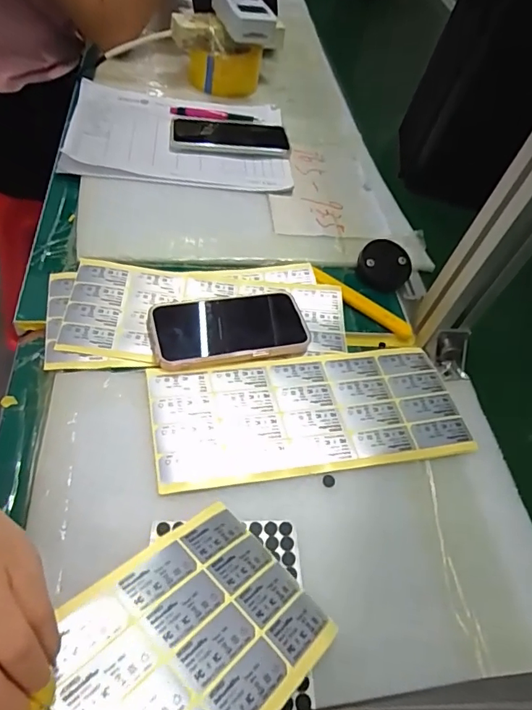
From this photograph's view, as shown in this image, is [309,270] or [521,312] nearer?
[309,270]

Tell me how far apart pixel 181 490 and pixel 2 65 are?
87.2cm

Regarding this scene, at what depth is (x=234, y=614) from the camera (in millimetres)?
293

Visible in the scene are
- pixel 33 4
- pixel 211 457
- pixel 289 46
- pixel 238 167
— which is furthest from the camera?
pixel 289 46

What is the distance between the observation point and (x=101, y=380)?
417 millimetres

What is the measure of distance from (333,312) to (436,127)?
15.34 inches

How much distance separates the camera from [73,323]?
451 millimetres

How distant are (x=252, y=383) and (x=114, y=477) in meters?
0.145

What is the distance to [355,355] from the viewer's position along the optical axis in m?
0.484

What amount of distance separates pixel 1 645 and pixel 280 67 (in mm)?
921

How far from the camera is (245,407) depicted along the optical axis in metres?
0.426

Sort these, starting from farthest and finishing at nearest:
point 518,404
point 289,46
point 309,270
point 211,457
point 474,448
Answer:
1. point 518,404
2. point 289,46
3. point 309,270
4. point 474,448
5. point 211,457

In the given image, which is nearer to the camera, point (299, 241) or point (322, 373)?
point (322, 373)

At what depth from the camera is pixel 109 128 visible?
0.684 meters

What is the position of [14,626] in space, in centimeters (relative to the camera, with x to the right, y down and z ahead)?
(-11.4, 12.2, 20.7)

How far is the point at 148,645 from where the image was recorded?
0.259 m

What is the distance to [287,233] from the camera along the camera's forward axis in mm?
580

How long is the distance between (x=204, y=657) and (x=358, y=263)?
430 mm

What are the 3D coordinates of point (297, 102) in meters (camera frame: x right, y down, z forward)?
(0.050, -0.418, 0.822)

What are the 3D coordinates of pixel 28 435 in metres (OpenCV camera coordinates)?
(-0.197, 0.067, 0.387)

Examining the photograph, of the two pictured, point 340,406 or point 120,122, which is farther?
point 120,122

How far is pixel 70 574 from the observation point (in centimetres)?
31.9

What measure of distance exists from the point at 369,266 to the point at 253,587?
14.64 inches
